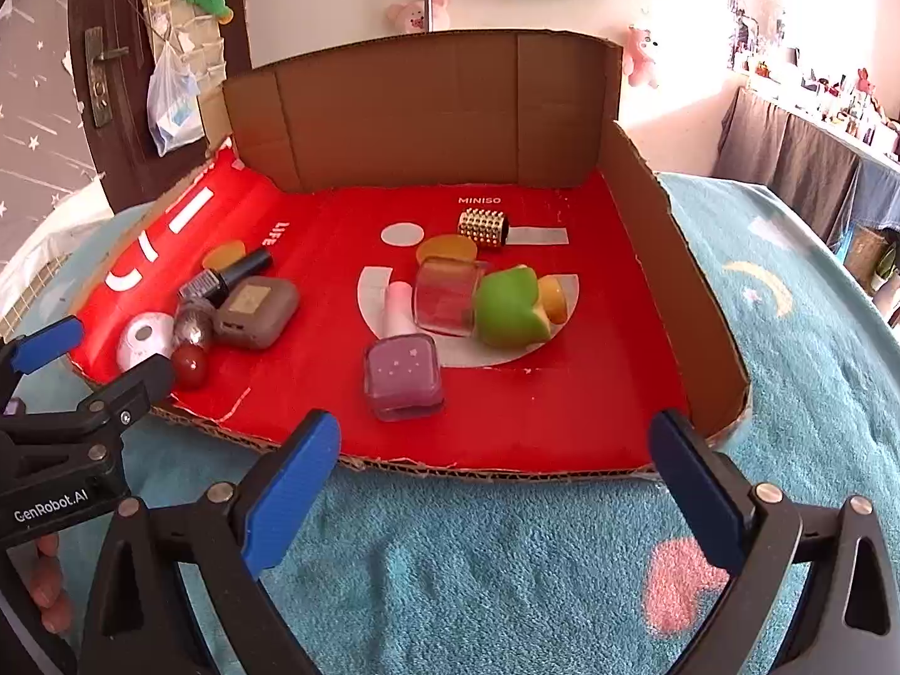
Compared to the pink nail polish bottle, which way vertically is the orange disc in the image, down or up? -> Up
Is the pink nail polish bottle farther from or closer to the camera than the gold studded cylinder? State which. -> Closer
Assess: is the gold studded cylinder too wide for a finger spread of 20 mm? Yes or no? -> Yes
If the robot picked up the gold studded cylinder and carried it over to the pink nail polish bottle, would it move up or down in the image? -> Down
Looking through the camera, how would the gold studded cylinder at (483, 227) have to move, left/right, up/down and forward/back, to end up at the green cap at (510, 307)? -> 14 mm right; 52 mm down; 74 mm back
